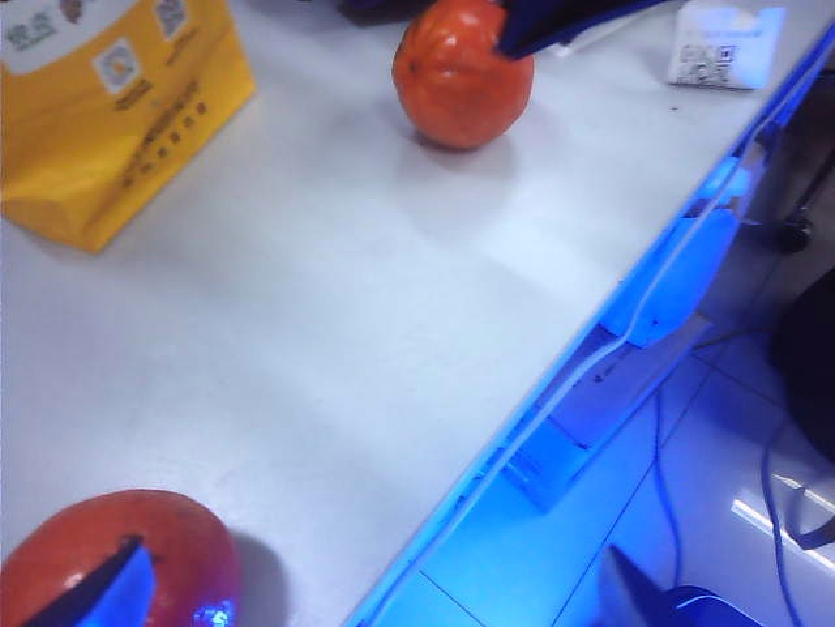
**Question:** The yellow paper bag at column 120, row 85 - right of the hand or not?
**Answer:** No

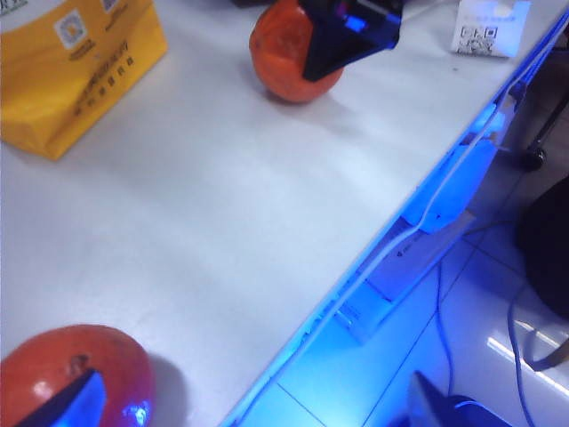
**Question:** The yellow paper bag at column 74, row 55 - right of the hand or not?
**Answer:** No

